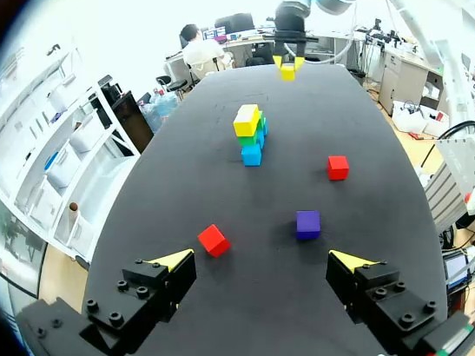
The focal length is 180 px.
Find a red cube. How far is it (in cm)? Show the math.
Position in the image: (212, 239)
Endpoints: (204, 230), (223, 253)
Span in the image = √((223 - 204)² + (253 - 230)²) = 30 px
Physical span ≈ 4.2 cm
Distance from the camera = focal length × physical span / span in the image = 180 × 4.2 / 30 = 25.2 cm
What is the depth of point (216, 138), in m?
0.421
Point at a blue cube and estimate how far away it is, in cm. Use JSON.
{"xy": [250, 152], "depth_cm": 32.5}
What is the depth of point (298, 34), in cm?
31.4
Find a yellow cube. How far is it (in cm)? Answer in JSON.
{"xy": [247, 119], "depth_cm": 29.1}
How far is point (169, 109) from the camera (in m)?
1.846
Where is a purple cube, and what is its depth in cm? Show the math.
Position in the image: (308, 226)
Endpoints: (308, 211), (308, 239)
Span in the image = 239 - 211 = 28 px
Physical span ≈ 3.8 cm
Distance from the camera = focal length × physical span / span in the image = 180 × 3.8 / 28 = 24.4 cm
